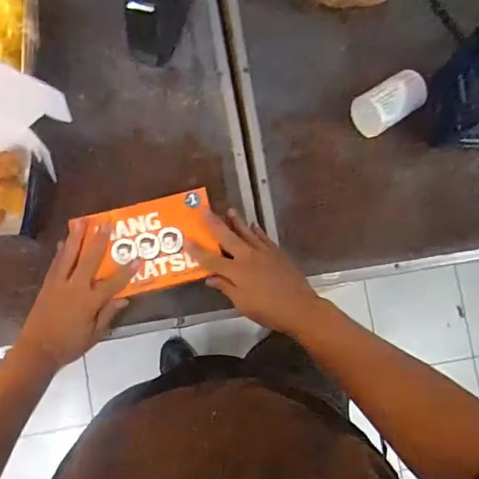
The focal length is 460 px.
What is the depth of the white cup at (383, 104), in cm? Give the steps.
Endpoints: (353, 125), (425, 81)
Physical size ≈ 11.5 cm
Size in pixels = √((425 - 353)² + (125 - 81)²) = 84 px
Depth = focal length × physical size / size in pixels = 460 × 11.5 / 84 = 63.0 cm
